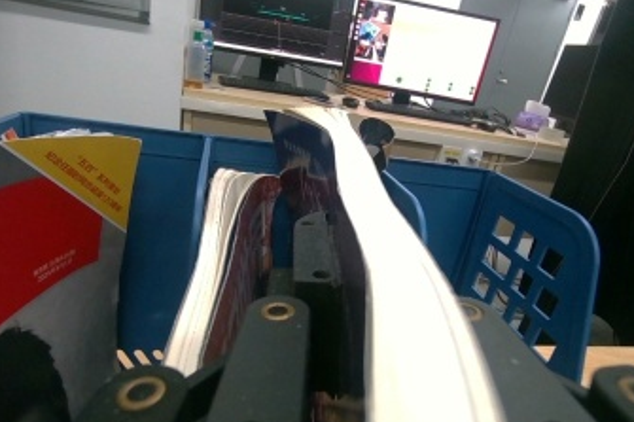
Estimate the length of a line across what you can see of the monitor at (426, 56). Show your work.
Actual span ≈ 61.0 cm
Opposite edges: (352, 41), (486, 69)
Span in the image = √((486 - 352)² + (69 - 41)²) = 137 px
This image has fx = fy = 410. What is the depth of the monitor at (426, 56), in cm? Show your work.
Depth = focal length · actual span / span in the image = 410 · 61.0 / 137 = 182.6 cm
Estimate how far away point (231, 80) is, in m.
1.597
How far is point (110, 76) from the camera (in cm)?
124.9
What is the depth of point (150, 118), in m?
1.317
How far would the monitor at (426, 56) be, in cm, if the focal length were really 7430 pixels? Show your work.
Depth = focal length · actual span / span in the image = 7430 · 61.0 / 137 = 3308.2 cm
